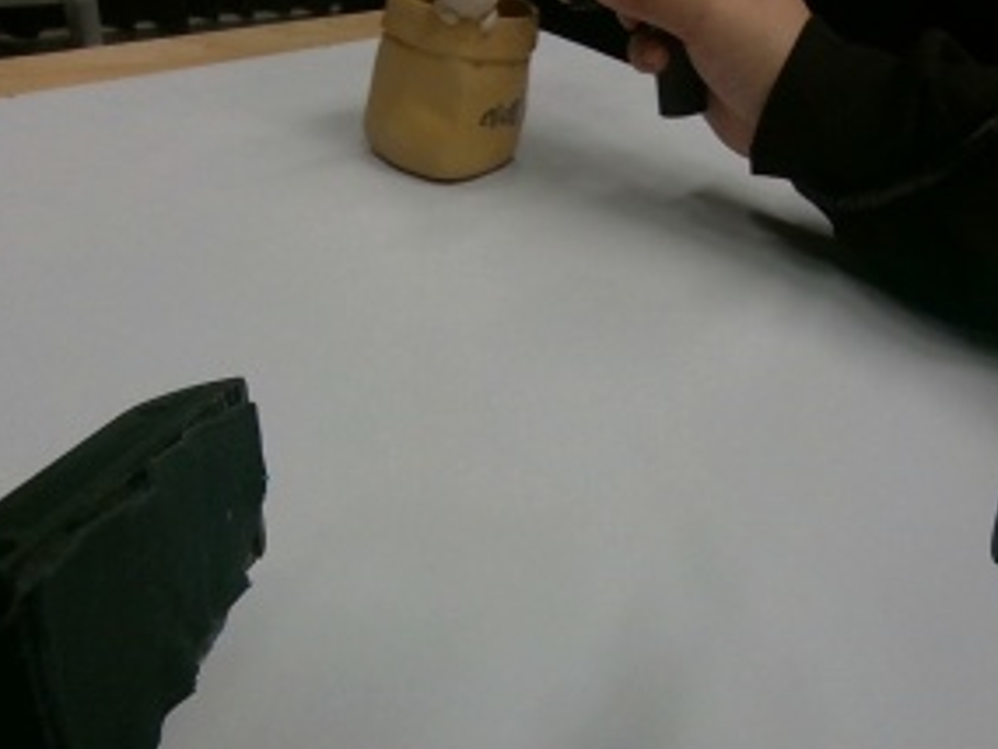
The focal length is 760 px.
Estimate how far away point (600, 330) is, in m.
0.30
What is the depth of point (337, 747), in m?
0.16
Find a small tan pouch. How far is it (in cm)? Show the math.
Pixel: (446, 103)
Endpoints: (434, 175), (459, 23)
Span in pixels = √((459 − 434)² + (175 − 23)²) = 154 px
Actual span ≈ 6.9 cm
Depth = focal length × actual span ÷ span in pixels = 760 × 6.9 ÷ 154 = 34.1 cm
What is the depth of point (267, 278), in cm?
28.7
